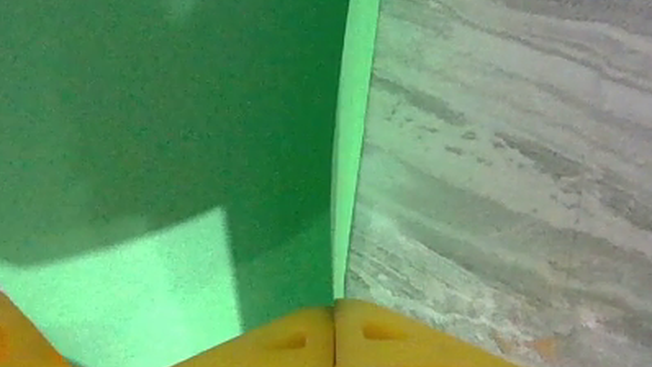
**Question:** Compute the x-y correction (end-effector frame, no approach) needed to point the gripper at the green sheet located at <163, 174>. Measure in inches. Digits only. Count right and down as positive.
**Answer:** -1.1, -0.6

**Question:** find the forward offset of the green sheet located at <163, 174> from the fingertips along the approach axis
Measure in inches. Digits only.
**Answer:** 0.8

